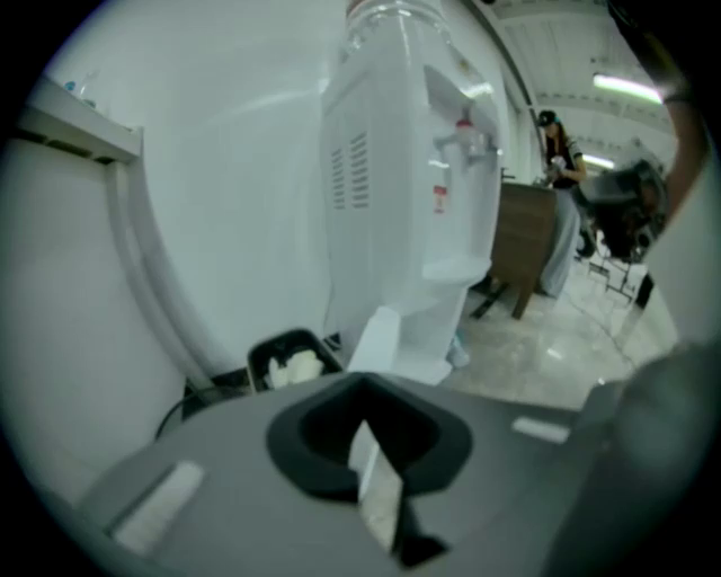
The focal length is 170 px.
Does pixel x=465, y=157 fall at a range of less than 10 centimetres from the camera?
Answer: nope
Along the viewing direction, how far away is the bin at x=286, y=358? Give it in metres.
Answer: Roughly 0.441 metres from the viewpoint.
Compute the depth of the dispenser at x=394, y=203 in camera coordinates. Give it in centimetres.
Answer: Roughly 20.0 centimetres from the viewpoint.
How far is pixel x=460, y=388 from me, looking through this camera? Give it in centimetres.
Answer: Its depth is about 51.0 centimetres.
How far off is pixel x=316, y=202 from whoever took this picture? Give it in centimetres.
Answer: Around 41.2 centimetres.
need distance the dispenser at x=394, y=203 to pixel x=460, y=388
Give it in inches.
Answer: About 25.2 inches.
